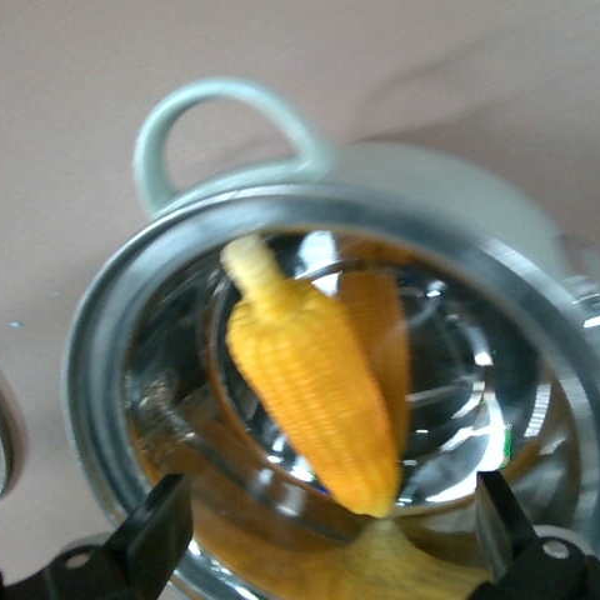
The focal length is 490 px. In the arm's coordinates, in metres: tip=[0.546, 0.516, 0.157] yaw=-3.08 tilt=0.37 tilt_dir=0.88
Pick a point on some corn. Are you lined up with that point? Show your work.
Corn: at (291, 340)
Going straight down, the gripper lands at: (400, 332)
Gap right in the image ~ -0.034 m
Gap up in the image ~ 0.025 m
Image right, in the arm's axes = (cos(yaw), sin(yaw)) = (cos(-3.08), sin(-3.08)) = (-0.998, -0.062)
Image up, in the arm's axes = (-sin(yaw), cos(yaw)) = (0.062, -0.998)
Move = gap right * image right + gap up * image up = -0.034 * (-0.998, -0.062) + 0.025 * (0.062, -0.998) = (0.035, -0.023) m
Target = tip + move = (0.546, 0.516) + (0.035, -0.023) = (0.581, 0.493) m
Distance to move = sqrt(0.035**2 + (-0.023)**2) = 0.042 m
Lined up (within 0.02 m)? 0.042 >= 0.02, so no
